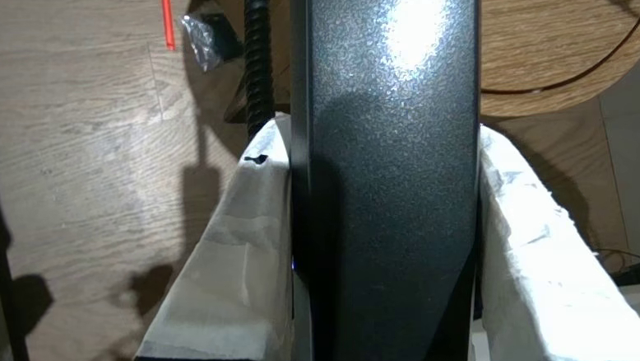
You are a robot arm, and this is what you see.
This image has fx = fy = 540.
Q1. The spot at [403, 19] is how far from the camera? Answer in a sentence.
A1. The spot at [403, 19] appears at a camera distance of 8.8 cm.

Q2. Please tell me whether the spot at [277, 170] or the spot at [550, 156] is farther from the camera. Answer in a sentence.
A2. From the camera's viewpoint, the farther of the spot at [277, 170] and the spot at [550, 156] is the spot at [550, 156].

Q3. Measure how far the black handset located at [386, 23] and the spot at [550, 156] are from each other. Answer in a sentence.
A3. The segment joining the black handset located at [386, 23] and the spot at [550, 156] has a length of 112.5 cm.

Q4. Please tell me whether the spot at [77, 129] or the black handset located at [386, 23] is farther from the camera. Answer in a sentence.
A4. In this photo, of the spot at [77, 129] and the black handset located at [386, 23], the more distant one is the spot at [77, 129].

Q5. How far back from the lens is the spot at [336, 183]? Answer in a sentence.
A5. The z-distance from the camera to the spot at [336, 183] is 9.0 cm.

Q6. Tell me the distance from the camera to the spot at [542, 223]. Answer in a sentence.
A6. By my estimate, the spot at [542, 223] is 8.2 cm from the camera.

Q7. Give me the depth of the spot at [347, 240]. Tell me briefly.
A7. The spot at [347, 240] sits 9.0 cm from the camera.

